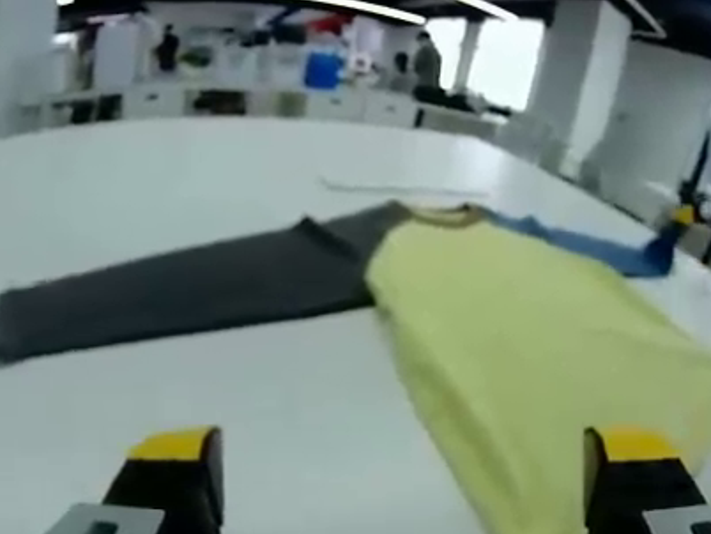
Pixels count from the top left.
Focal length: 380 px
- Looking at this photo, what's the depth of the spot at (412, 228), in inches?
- Around 16.9 in.
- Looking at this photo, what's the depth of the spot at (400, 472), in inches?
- Around 6.7 in.
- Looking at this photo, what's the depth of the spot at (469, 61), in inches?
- Around 210.2 in.
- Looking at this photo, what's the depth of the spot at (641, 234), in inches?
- Around 25.4 in.
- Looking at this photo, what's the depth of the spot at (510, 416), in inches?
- Around 8.0 in.
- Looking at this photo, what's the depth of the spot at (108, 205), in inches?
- Around 15.4 in.
